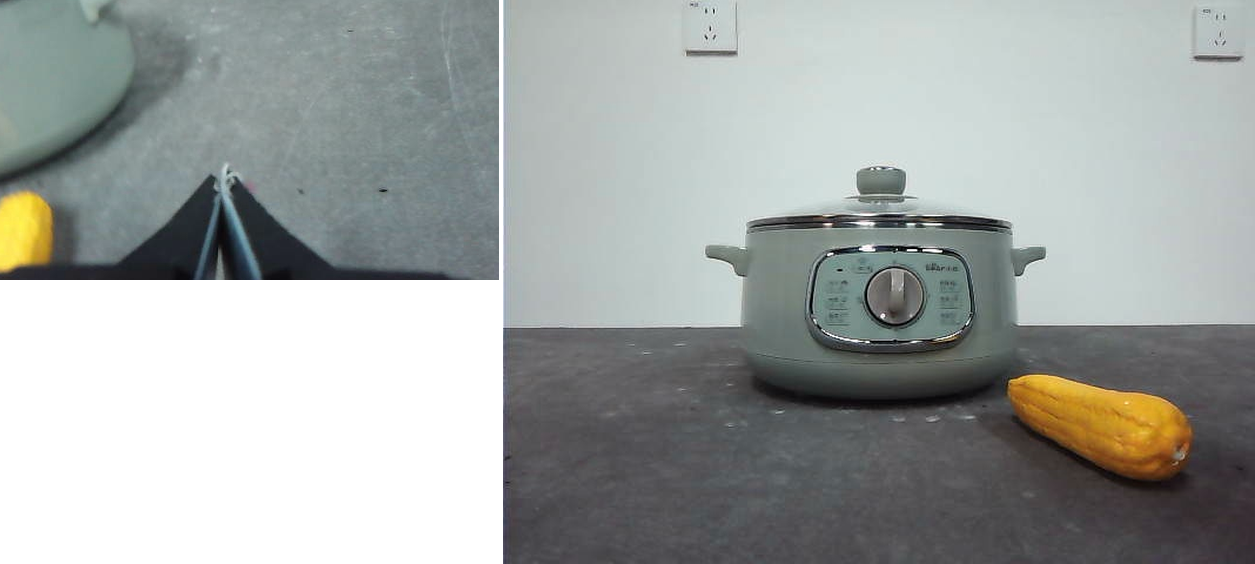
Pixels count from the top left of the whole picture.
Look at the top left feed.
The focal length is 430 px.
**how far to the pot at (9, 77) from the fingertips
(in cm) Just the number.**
22

